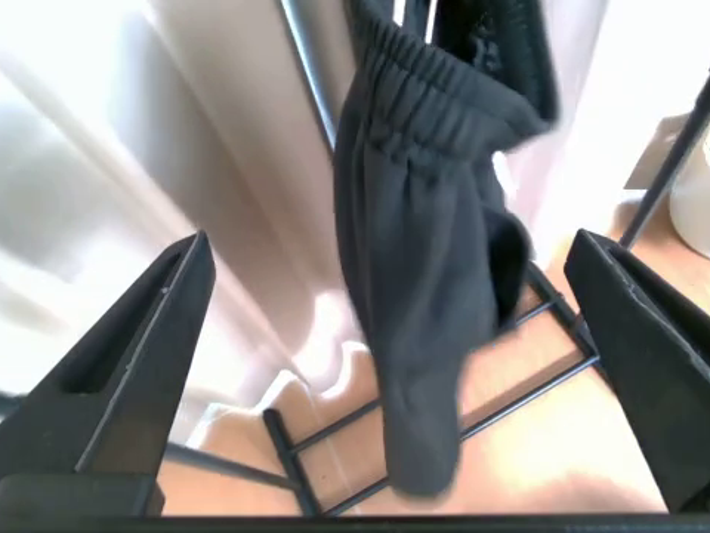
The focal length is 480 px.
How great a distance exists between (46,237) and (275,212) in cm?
29.6

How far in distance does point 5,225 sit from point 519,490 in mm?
1032

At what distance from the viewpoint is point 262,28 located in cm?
45.4

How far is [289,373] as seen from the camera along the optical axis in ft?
4.076

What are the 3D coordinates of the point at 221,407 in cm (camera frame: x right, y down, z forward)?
(-33.3, 35.1, 119.3)

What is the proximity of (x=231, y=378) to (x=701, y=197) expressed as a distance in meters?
1.113

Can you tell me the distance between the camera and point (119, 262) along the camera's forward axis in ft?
2.067

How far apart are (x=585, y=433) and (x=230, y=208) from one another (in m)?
0.904

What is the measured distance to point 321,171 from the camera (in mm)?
625

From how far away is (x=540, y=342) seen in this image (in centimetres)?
117.0

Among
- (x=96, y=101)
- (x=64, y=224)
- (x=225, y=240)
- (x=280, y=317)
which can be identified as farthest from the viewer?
(x=280, y=317)

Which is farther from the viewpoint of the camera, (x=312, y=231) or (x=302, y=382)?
(x=302, y=382)

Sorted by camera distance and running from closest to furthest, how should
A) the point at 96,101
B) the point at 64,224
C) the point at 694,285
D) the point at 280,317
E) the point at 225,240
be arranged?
the point at 96,101 < the point at 64,224 < the point at 225,240 < the point at 280,317 < the point at 694,285

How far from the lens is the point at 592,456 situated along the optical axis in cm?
102.4

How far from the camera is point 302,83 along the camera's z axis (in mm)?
508

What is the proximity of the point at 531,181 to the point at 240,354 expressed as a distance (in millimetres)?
700

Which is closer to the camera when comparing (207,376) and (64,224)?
(64,224)

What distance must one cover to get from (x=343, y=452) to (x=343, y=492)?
0.088 metres

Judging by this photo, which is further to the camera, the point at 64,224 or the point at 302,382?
the point at 302,382

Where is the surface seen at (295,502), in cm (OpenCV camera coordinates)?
(-13.9, 54.9, 111.1)

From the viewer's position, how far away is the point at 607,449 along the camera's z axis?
1026 mm

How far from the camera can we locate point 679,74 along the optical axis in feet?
2.837

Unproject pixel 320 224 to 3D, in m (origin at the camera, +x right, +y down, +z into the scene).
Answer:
(-0.054, -0.065, 0.743)
